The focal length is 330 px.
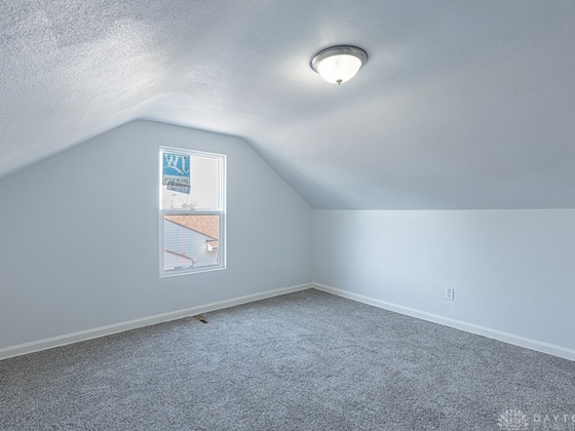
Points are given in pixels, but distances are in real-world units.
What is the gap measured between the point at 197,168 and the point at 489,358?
3522 mm

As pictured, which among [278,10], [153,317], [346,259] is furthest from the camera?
[346,259]

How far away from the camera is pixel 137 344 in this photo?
301 centimetres

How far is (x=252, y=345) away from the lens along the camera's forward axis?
3.06m

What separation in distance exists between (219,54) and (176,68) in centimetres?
27

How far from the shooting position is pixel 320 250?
507 centimetres

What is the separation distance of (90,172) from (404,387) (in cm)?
325

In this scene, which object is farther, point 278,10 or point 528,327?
point 528,327

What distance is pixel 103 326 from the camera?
3214 mm

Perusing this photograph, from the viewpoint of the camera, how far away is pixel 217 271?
13.4 feet

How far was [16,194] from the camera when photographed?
2.75 meters

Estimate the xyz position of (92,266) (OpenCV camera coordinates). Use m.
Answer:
(-1.86, 0.49, 3.15)

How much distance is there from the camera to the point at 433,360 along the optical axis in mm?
2784

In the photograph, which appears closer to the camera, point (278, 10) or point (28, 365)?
point (278, 10)

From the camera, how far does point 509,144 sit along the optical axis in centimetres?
250

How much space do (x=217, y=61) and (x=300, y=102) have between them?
87 centimetres

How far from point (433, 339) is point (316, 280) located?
2.16 meters

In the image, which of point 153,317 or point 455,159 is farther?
point 153,317

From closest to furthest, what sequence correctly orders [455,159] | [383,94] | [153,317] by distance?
[383,94] → [455,159] → [153,317]

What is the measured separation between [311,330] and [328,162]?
6.09 feet

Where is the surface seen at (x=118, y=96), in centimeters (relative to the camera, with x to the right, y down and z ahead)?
(-103, -72, 200)

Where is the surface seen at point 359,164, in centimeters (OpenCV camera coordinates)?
(78, -55, 359)

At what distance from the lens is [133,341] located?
3078 mm
